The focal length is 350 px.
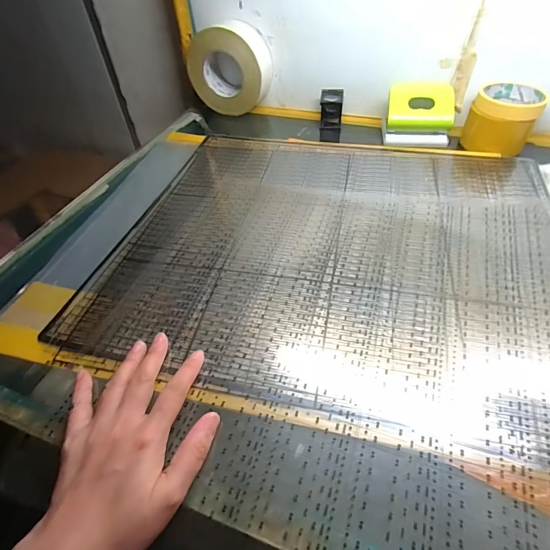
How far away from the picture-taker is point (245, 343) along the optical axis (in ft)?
1.076

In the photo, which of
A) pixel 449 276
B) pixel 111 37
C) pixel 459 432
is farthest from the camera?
pixel 111 37

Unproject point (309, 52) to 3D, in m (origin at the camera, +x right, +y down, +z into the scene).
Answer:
(0.062, -0.399, 0.633)

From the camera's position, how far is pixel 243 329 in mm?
339

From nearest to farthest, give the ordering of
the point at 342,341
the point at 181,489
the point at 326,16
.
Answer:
1. the point at 181,489
2. the point at 342,341
3. the point at 326,16

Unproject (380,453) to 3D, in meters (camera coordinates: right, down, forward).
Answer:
(0.077, 0.130, 0.257)

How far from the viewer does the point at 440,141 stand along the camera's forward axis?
0.570 meters

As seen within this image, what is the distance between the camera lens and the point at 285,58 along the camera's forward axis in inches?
25.27

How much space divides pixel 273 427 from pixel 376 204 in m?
0.303

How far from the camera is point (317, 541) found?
227mm

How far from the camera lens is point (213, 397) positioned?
0.296 meters

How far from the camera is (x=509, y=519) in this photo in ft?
0.746

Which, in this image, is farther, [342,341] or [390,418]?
[342,341]

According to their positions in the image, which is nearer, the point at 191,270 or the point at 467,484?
the point at 467,484

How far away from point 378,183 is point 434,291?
8.10 inches

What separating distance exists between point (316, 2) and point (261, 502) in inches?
27.79

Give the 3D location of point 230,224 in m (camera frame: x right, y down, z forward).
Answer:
(-0.057, -0.064, 0.451)

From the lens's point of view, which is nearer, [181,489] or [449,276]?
[181,489]

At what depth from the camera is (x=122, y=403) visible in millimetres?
277

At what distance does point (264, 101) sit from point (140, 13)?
329 mm

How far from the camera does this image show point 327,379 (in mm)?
298

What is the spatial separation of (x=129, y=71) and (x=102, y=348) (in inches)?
30.01

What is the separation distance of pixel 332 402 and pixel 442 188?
35.0cm
